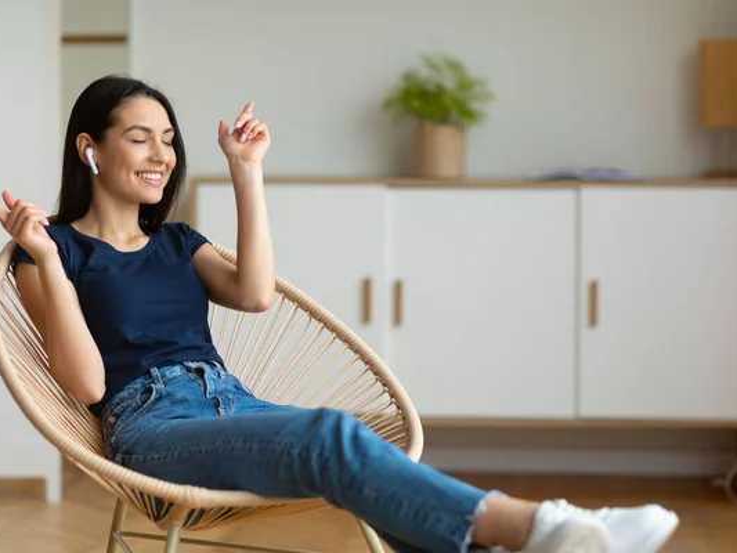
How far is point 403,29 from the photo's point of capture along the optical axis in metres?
4.00

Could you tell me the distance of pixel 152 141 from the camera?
2.19 m

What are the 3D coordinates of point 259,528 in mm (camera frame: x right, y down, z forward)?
(-280, 647, 3289)

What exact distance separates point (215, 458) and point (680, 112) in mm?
2530

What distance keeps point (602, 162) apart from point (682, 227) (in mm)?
476

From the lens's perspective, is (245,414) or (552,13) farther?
(552,13)

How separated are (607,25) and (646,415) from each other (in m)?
1.22

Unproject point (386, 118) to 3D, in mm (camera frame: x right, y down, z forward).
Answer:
(57, -499, 4035)

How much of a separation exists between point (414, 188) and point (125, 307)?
168cm

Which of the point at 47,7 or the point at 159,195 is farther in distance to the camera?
the point at 47,7

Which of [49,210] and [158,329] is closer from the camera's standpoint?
[158,329]

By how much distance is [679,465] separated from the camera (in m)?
4.01

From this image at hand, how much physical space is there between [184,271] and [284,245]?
1.43 meters

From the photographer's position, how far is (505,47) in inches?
157

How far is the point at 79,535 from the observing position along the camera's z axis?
3.22m

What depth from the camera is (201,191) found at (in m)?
3.68

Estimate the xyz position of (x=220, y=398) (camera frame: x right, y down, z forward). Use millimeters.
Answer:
(-242, 200, 2095)

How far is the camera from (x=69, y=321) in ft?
6.49

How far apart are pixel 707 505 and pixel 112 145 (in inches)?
86.0

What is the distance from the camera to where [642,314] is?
3.62 m

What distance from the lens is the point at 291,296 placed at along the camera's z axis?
97.0 inches
